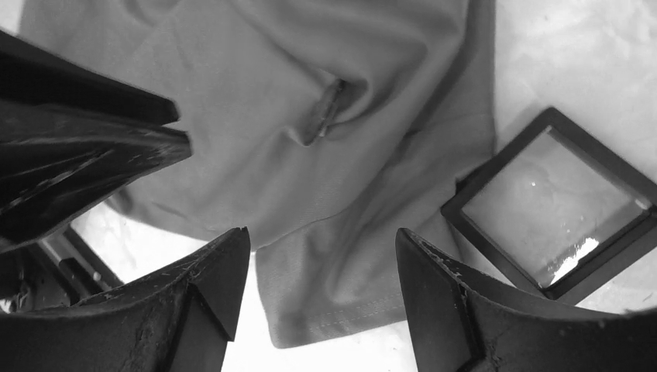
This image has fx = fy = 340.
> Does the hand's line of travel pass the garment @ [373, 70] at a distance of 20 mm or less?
No.
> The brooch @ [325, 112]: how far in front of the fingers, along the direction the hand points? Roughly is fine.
Around 85 mm.
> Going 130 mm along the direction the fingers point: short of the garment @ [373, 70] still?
No.
